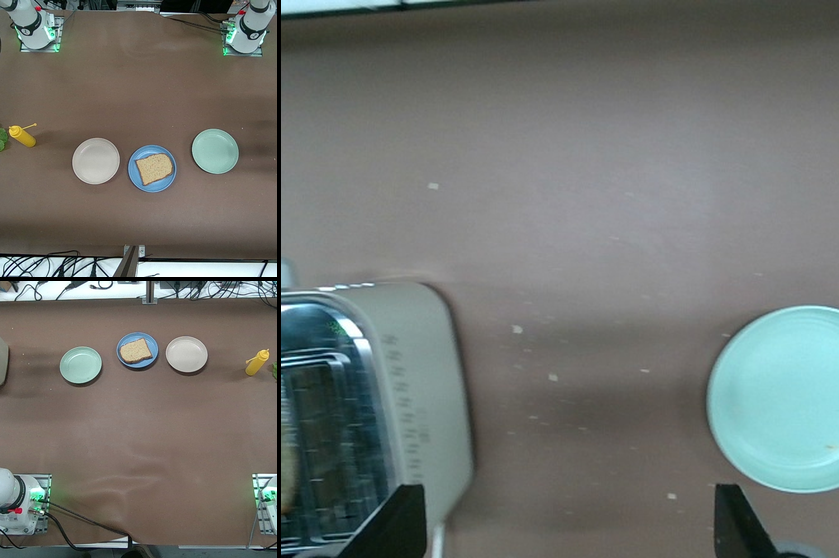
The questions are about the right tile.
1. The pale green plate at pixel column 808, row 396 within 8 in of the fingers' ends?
No.
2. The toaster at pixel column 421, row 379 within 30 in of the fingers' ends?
Yes.
